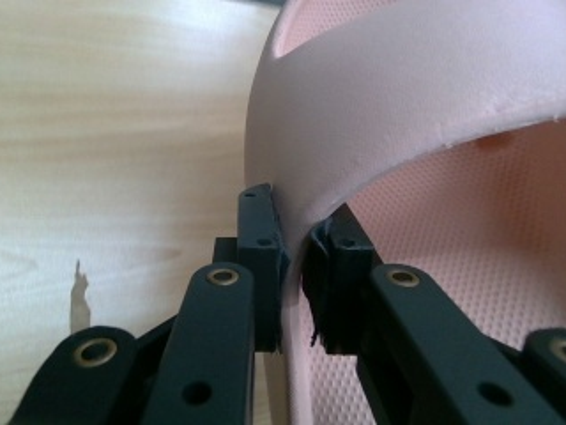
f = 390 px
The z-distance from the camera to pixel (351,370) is 5.1in.
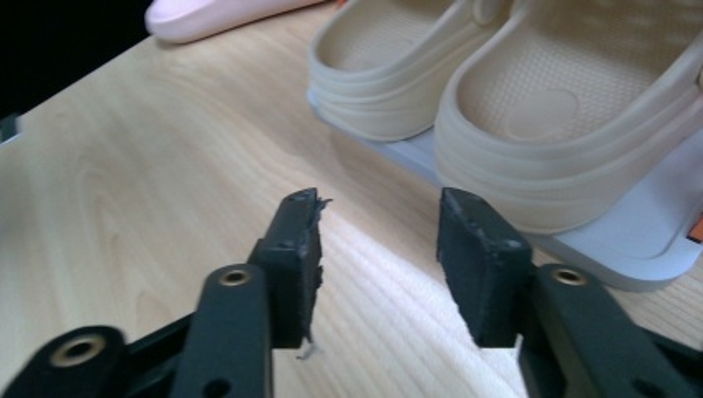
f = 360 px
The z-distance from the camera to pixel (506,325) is 3.0in.
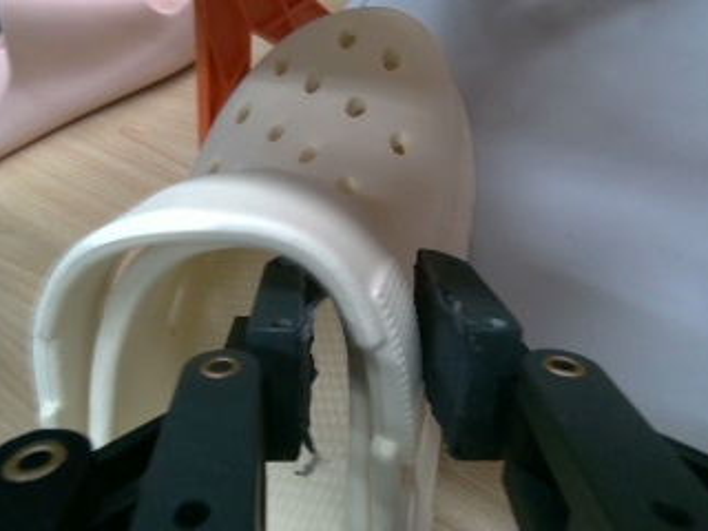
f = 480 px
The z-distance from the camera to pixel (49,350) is 3.7in.
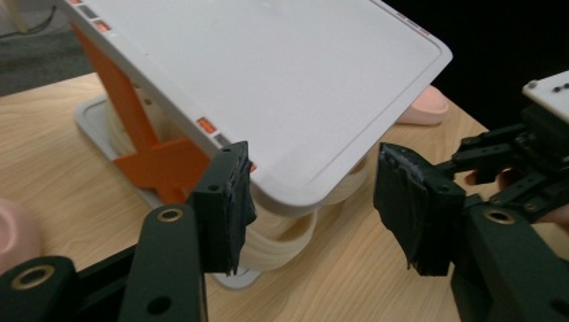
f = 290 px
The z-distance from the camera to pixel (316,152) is 5.8in.
